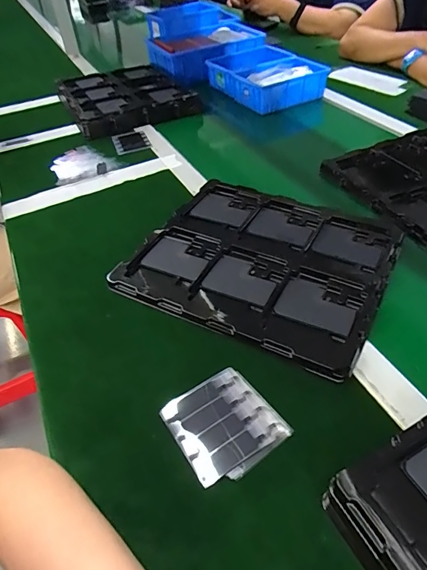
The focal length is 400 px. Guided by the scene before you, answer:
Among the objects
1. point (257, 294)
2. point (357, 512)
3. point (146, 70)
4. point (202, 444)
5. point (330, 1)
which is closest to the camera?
point (357, 512)

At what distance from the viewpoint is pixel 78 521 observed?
26.3 cm

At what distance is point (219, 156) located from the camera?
3.249ft

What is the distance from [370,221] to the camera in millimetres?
595

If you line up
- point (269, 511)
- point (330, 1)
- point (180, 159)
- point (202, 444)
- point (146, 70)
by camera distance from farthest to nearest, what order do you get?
1. point (330, 1)
2. point (146, 70)
3. point (180, 159)
4. point (202, 444)
5. point (269, 511)

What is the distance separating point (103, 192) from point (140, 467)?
1.636ft

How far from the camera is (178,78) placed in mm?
1097

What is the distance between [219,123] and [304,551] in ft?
2.85

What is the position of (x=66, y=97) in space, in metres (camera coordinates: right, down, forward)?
(-0.355, -0.453, 0.956)

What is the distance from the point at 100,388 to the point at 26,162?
601 mm

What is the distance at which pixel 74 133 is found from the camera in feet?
2.90

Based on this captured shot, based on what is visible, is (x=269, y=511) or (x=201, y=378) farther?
(x=201, y=378)

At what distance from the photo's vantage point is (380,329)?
47.9 cm

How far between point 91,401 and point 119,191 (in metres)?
0.42

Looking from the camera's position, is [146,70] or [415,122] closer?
[415,122]

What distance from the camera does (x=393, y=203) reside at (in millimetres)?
609

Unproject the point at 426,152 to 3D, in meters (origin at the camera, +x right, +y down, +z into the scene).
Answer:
(0.398, -0.248, 0.738)

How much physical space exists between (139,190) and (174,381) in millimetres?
414

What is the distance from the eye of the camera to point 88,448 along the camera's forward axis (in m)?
0.38

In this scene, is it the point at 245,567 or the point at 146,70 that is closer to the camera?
the point at 245,567

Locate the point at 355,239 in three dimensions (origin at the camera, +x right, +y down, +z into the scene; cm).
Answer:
(20.6, -6.6, 57.1)

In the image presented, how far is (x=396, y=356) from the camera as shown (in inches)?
18.37

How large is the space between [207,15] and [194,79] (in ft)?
0.87
